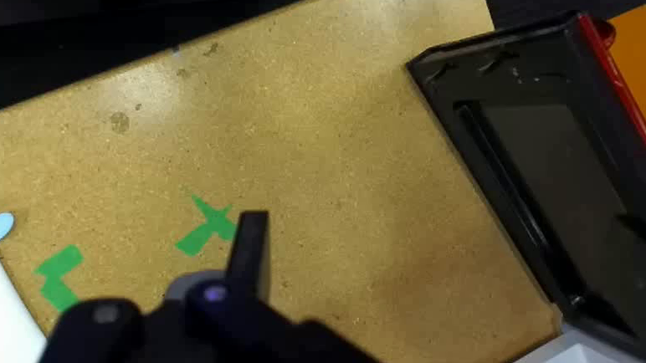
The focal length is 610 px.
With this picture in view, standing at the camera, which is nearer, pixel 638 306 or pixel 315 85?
pixel 638 306

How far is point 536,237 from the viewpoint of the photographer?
2.290 ft

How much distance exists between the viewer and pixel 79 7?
1.145m

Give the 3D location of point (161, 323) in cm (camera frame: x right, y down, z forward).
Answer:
(-3.0, 2.6, 11.5)

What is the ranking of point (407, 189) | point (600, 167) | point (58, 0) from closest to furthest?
point (600, 167) < point (407, 189) < point (58, 0)

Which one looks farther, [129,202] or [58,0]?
[58,0]

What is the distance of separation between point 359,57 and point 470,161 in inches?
7.01

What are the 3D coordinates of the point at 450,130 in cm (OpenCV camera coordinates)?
(14.8, -5.9, 71.1)

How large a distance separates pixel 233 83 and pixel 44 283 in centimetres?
27.8

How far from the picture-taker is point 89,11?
1171 mm

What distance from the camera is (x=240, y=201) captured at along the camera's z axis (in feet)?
2.192

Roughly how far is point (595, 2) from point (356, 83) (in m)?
1.199

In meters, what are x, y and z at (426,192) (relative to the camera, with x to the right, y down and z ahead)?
(0.123, 0.013, 0.729)

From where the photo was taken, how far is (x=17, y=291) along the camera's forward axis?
614mm

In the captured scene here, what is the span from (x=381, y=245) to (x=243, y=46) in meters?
0.277

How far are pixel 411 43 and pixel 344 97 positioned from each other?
102mm

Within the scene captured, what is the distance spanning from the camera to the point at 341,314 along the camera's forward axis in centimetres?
71.6

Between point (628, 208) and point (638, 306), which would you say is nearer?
point (638, 306)

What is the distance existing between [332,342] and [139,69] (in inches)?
22.73

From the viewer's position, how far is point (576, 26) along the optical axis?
17.75 inches

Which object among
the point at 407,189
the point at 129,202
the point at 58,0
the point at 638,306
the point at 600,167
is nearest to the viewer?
the point at 638,306

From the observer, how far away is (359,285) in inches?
28.29

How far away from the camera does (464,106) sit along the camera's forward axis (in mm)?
651
